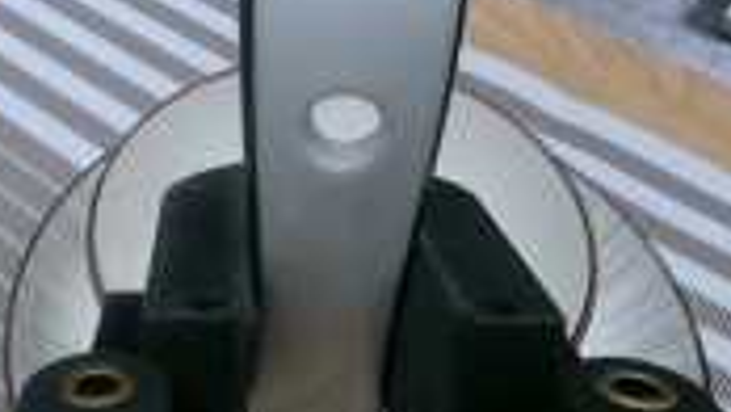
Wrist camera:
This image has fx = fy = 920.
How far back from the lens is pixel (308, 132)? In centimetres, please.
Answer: About 9 cm.
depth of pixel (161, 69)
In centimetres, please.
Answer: About 35 cm.
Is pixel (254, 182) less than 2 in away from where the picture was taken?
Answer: Nope.
